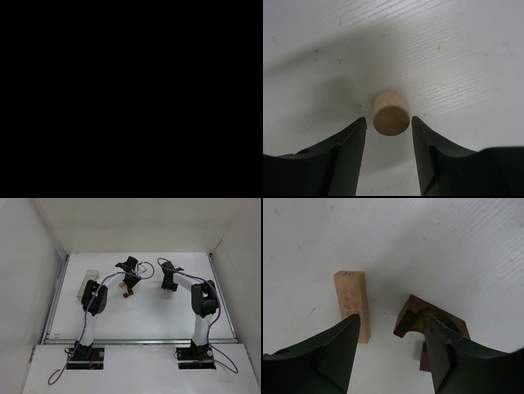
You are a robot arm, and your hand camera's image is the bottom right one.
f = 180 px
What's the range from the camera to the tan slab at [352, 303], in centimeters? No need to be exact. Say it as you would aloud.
Seventeen centimetres.
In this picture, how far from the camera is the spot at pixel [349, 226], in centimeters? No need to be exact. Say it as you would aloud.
Fifteen centimetres.
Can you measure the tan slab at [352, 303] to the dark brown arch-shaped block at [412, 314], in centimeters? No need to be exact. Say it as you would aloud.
Six centimetres.
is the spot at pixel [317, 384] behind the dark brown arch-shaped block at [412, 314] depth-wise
No.
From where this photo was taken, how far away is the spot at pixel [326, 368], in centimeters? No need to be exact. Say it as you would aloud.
Eight centimetres.
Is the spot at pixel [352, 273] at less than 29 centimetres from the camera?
Yes.
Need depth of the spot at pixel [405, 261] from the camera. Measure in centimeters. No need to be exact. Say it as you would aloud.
Fifteen centimetres.
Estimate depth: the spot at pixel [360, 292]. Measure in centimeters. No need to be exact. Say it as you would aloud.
Sixteen centimetres.
